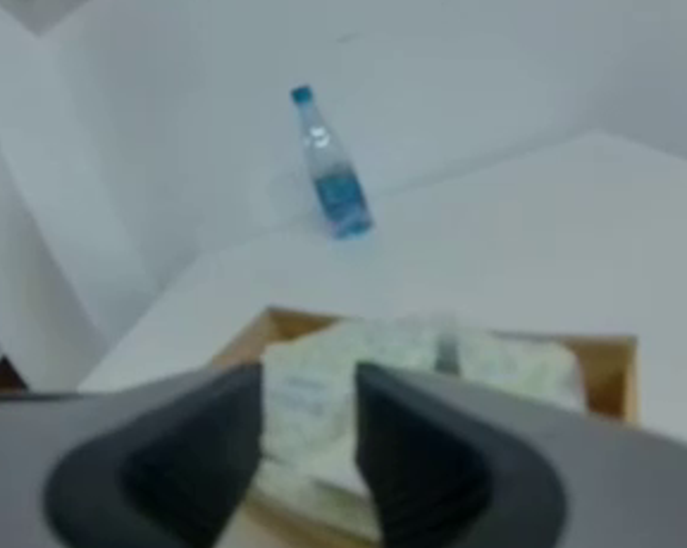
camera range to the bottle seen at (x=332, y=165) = 0.474 m.
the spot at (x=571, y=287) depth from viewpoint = 0.294 m.
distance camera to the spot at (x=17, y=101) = 0.428 m.
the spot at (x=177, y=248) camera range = 0.695 m.
